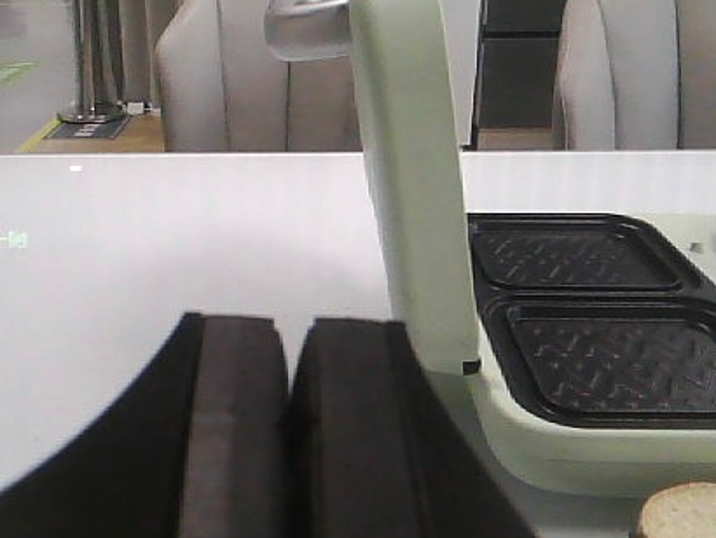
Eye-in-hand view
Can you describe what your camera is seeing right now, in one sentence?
My dark gripper fingers are over a white table beside an open pale green appliance with black patterned plates, with padded chairs behind the table and a bit of what looks like bread at the lower right corner.
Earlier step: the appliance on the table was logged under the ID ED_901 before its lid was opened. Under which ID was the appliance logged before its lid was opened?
The appliance was logged under the ID ED_901.
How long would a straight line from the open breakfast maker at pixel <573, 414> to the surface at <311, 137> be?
Somewhere around 1.293 m.
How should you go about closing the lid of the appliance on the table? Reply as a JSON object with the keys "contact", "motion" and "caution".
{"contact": "the raised lid, near its free upper end", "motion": "swing it slowly over towards the black plates until it rests closed", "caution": "keep the fingers off the plates, which may be hot, and don't force the hinge"}
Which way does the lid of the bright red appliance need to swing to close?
The appliance is pale green; its lid swings right.
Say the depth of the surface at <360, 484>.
The depth is 0.084 m.
